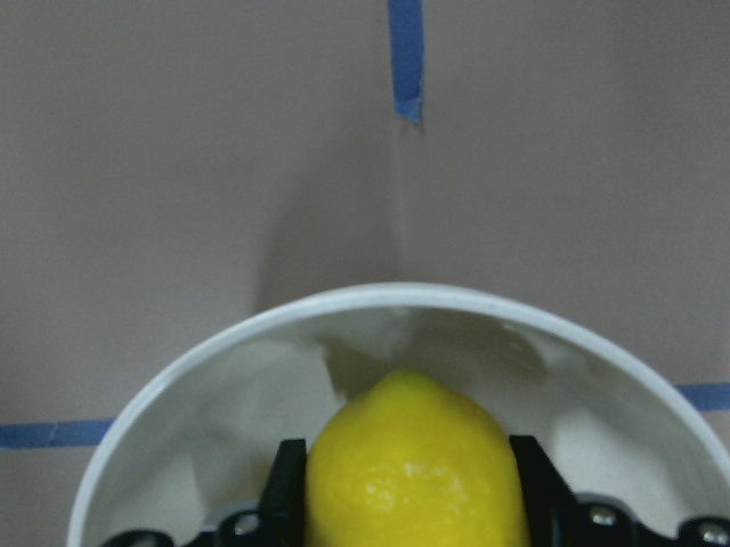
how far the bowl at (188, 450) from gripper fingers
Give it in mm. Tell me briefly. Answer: The Euclidean distance from the gripper fingertips to the bowl at (188, 450) is 63 millimeters.
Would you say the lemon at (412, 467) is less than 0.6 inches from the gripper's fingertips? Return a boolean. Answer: False
